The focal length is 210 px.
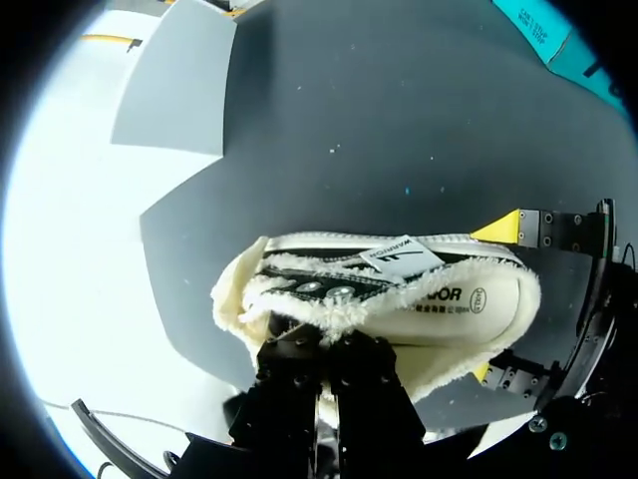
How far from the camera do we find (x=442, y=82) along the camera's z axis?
0.112 meters

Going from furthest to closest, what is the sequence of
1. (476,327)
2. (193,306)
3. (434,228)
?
1. (193,306)
2. (434,228)
3. (476,327)

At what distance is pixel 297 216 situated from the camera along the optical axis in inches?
7.05

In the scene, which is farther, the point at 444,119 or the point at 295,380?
the point at 444,119

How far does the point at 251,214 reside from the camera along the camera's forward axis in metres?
0.198

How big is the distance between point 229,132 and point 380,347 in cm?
24.4

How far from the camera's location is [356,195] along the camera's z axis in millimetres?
158

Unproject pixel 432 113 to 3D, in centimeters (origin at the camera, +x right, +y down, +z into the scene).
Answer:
(8.2, -10.1, 12.3)

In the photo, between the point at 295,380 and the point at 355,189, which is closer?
the point at 295,380

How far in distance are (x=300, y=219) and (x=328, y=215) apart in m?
0.026

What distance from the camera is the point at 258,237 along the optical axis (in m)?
0.198

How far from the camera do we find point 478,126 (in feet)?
0.361

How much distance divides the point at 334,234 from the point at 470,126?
5.58 inches

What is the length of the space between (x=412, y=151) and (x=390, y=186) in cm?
3.2

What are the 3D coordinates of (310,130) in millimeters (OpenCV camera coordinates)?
(-12, -98, 162)

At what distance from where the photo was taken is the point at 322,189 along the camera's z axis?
167mm

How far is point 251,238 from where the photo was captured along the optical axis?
0.202m

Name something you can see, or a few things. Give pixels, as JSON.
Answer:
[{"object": "shoe tongue", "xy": [341, 315]}]
